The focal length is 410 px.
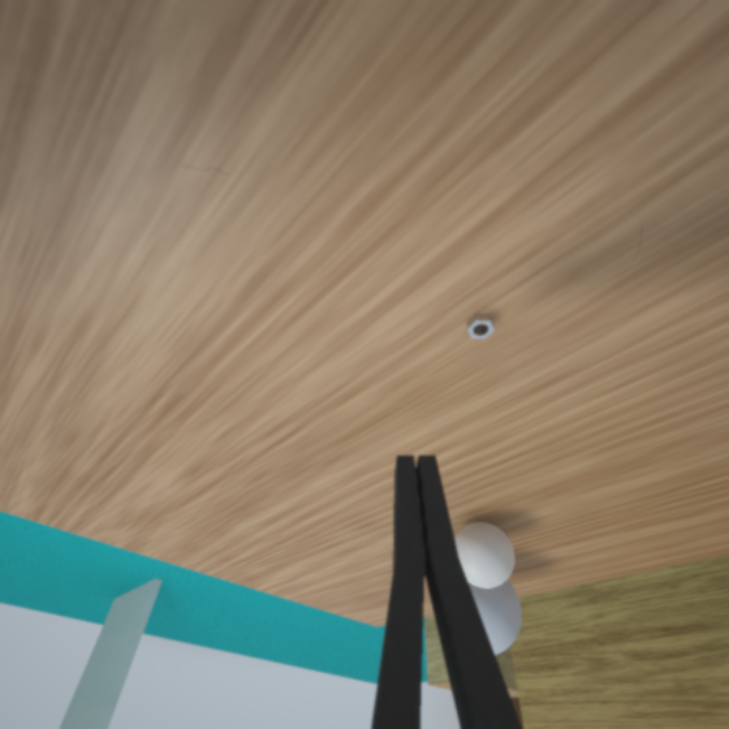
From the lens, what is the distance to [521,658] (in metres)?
0.71

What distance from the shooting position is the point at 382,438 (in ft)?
0.78

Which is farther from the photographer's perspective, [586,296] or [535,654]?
[535,654]

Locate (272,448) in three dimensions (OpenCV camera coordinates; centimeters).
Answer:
(-5.6, 5.1, 25.2)

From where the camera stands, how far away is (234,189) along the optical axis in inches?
5.51

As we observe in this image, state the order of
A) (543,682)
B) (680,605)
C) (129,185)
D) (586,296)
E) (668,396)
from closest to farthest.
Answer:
(129,185) < (586,296) < (668,396) < (680,605) < (543,682)

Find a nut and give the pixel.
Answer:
(479, 331)

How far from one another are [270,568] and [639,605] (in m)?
0.58

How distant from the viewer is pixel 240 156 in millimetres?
132

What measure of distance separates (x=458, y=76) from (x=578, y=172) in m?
0.05

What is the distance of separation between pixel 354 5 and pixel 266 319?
11.1cm

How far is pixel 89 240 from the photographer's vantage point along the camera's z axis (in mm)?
156

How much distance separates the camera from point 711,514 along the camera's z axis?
0.28 m

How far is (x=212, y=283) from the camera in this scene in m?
0.17

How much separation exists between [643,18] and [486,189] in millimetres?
53

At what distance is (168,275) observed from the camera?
0.17 m

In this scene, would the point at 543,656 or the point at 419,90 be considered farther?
the point at 543,656

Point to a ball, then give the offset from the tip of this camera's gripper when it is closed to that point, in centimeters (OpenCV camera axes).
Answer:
(484, 555), offset (6.6, 9.7, 15.3)

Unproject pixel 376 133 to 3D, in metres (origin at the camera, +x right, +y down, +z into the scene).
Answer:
(0.004, -0.070, 0.126)
